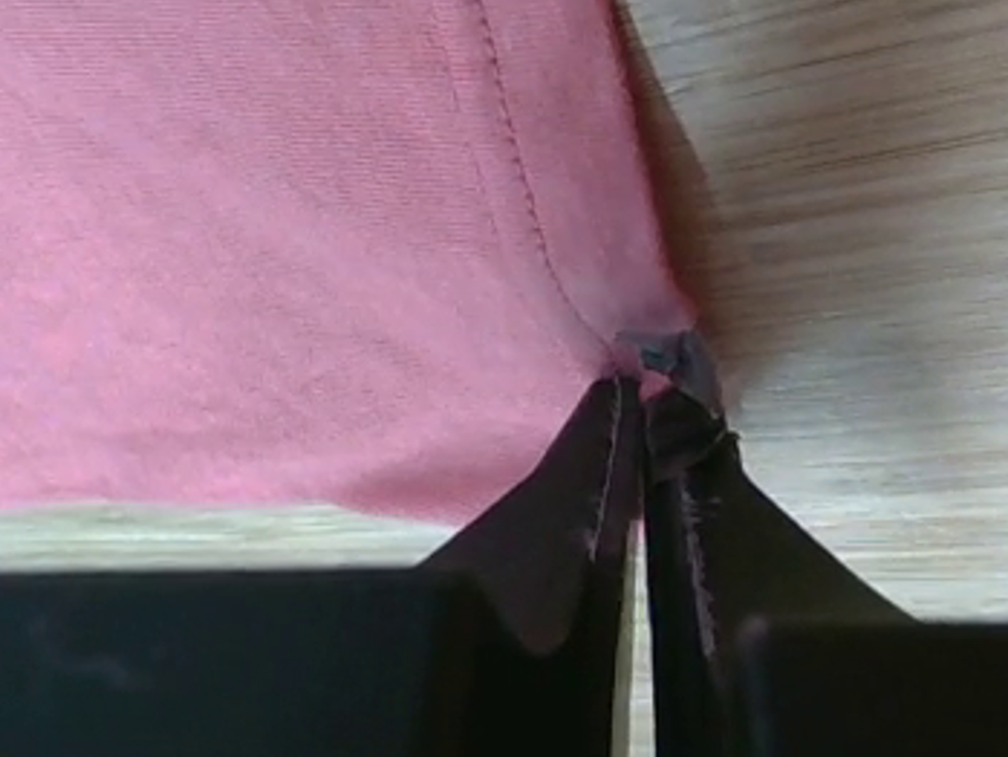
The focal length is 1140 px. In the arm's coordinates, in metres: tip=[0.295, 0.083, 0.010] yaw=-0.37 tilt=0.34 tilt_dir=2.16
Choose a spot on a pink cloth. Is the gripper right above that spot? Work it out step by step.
Pink cloth: pixel (189, 160)
Where the gripper would land: (646, 407)
Error right in the image ≈ -0.060 m
Error up in the image ≈ 0.028 m
Image right, in the arm's axes = (cos(yaw), sin(yaw)) = (cos(-0.37), sin(-0.37)) = (0.932, -0.362)
Image up, in the arm's axes = (-sin(yaw), cos(yaw)) = (0.362, 0.932)
Move = error right * image right + error up * image up = -0.060 * (0.932, -0.362) + 0.028 * (0.362, 0.932) = (-0.046, 0.048) m
New position = tip + move = (0.295, 0.083) + (-0.046, 0.048) = (0.249, 0.131) m
Length of the move = sqrt((-0.046)^2 + 0.048^2) = 0.066 m
Lined up (within 0.02 m)? 0.066 >= 0.02, so no
